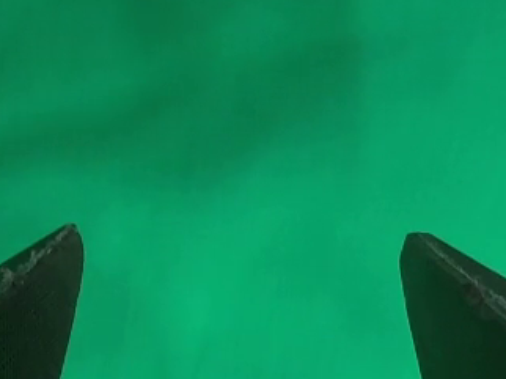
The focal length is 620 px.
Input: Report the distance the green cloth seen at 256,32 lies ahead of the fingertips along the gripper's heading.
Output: To be level with the green cloth seen at 256,32, the gripper must still advance 8.6 cm.
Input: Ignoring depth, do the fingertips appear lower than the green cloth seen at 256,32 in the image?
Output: Yes.
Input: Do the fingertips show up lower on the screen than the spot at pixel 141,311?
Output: No.
